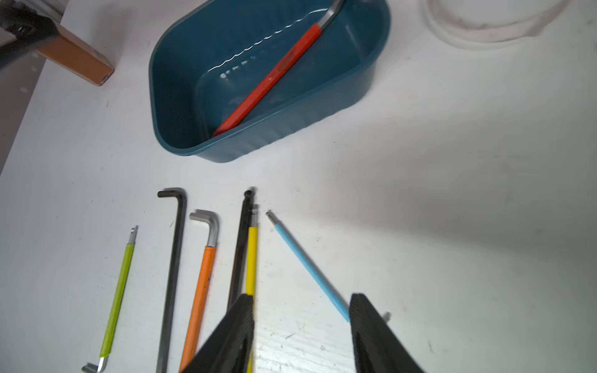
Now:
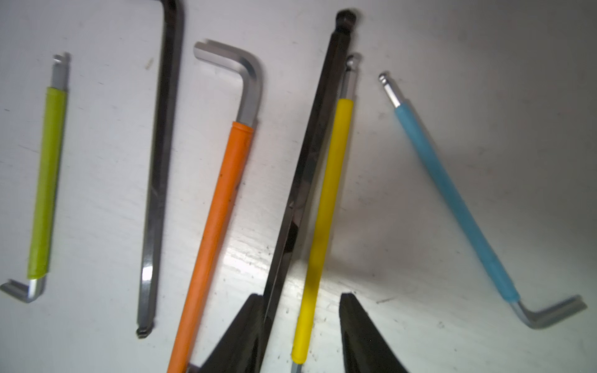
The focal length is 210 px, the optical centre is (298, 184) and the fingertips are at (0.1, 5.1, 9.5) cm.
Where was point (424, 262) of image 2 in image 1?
[305, 306]
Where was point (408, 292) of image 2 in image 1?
[301, 328]
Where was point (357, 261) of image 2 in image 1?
[271, 313]
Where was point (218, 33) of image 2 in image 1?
[200, 206]
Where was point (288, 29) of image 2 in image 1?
[228, 200]
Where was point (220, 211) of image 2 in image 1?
[200, 294]
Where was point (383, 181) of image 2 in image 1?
[277, 262]
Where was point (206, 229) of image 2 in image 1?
[193, 306]
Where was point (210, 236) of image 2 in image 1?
[195, 310]
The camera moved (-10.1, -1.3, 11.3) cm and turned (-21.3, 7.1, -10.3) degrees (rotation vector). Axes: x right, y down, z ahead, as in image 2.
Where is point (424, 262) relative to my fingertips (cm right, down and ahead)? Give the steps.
Match in image 1: (305, 306)
Lens distortion: small
With the camera's turn undone = (305, 306) rotated by (21.3, -7.1, 10.3) degrees = (267, 215)
Parallax in x = 267 - 424 = -157 px
Pixels from centre = 267 - 298 = -31 px
Depth = (focal length * move right - pixels from centre * move ahead) / parallax = (210 * (-10.1) - (-31) * 11.3) / (-157) = (-2121 - (-350.3)) / (-157) = -1770.7 / (-157) = 11.3 cm
Right of the camera: about 6.8 cm
Down from the camera: about 3.9 cm
Offset = (right, down, depth) - fingertips = (6.8, 3.9, 11.3) - (0.1, 5.1, 9.5) = (6.7, -1.2, 1.8) cm
Between the fingers? no
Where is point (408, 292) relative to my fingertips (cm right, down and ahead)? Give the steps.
Match in image 1: (301, 328)
Lens distortion: small
With the camera's turn undone = (301, 328) rotated by (21.3, -7.1, 10.3) degrees = (260, 231)
Parallax in x = 260 - 408 = -148 px
Pixels from centre = 260 - 298 = -38 px
Depth = (focal length * move right - pixels from centre * move ahead) / parallax = (210 * (-10.1) - (-38) * 11.3) / (-148) = (-2121 - (-429.4)) / (-148) = -1691.6 / (-148) = 11.4 cm
Right of the camera: about 6.0 cm
Down from the camera: about 5.5 cm
Offset = (right, down, depth) - fingertips = (6.0, 5.5, 11.4) - (0.1, 5.1, 9.5) = (5.9, 0.4, 1.9) cm
Between the fingers? no
